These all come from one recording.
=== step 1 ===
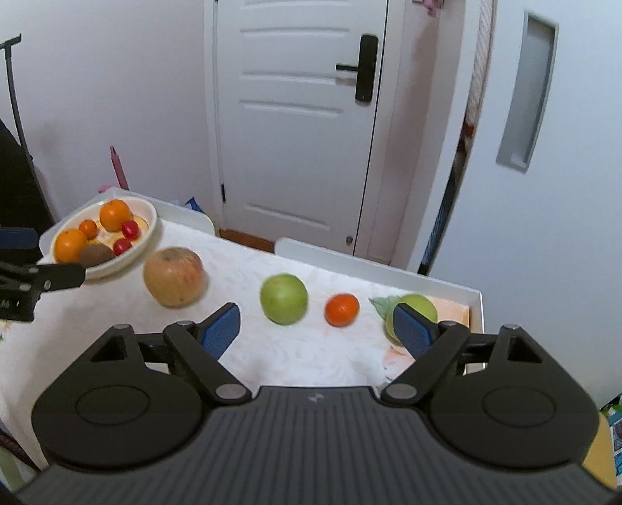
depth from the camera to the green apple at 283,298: 29.6 cm.
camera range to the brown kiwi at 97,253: 31.3 cm.
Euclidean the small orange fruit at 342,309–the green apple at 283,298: 6.3 cm.
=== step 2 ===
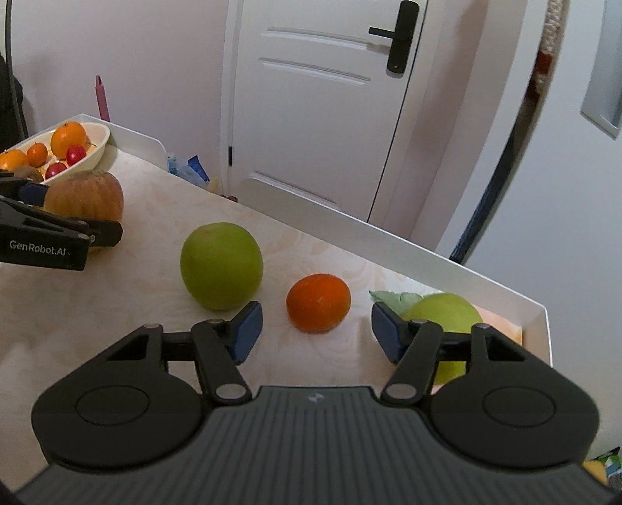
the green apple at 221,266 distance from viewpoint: 15.6 cm.
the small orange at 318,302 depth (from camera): 16.3 cm.
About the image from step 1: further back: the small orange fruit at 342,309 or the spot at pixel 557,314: The spot at pixel 557,314.
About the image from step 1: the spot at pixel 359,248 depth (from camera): 145.4 cm.
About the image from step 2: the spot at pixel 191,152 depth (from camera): 124.3 cm.
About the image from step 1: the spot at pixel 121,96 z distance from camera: 79.3 cm.
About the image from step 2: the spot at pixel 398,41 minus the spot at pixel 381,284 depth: 55.9 cm.
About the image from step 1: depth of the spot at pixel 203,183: 145.7 cm.
